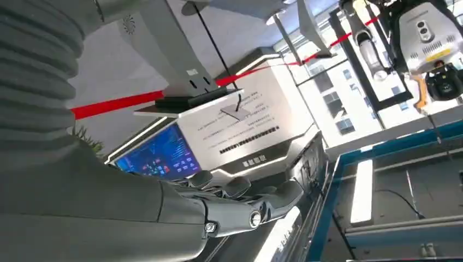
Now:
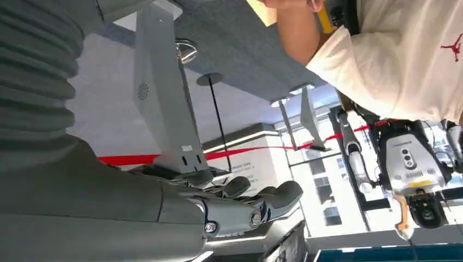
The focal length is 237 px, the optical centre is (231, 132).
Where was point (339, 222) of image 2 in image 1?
[353, 130]
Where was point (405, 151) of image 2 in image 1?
[421, 24]
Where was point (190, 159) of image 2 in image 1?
[198, 81]
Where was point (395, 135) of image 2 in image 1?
[408, 9]
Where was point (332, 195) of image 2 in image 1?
[343, 106]
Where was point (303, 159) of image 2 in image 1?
[309, 75]
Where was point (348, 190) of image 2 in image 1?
[359, 95]
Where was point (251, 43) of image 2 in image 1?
out of view
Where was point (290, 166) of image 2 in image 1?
[297, 86]
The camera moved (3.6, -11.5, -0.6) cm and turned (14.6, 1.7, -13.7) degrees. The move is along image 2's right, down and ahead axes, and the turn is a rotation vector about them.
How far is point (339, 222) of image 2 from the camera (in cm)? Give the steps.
In image 1: (353, 130)
Lens distortion: small
With the camera's turn undone = (353, 130) rotated by (-14.6, -1.7, 13.7) degrees = (339, 220)
Shift in y = 220 - 222 = -2 px, too small to triangulate
Depth ≈ 552.5 cm
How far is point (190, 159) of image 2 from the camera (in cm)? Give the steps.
In image 1: (198, 81)
Lens distortion: small
With the camera's turn undone = (198, 81) rotated by (-14.6, -1.7, 13.7) degrees = (197, 135)
Shift in y = 135 - 159 = -24 px
Pixels from centre = 135 - 132 = 3 px
Depth = (focal length * move down - pixels from centre * move ahead) / shift = (237 * (-11.5) - 3 * (-0.6)) / (-24) = (-2725.5 - (-1.8)) / (-24) = -2723.7 / (-24) = 113.5 cm
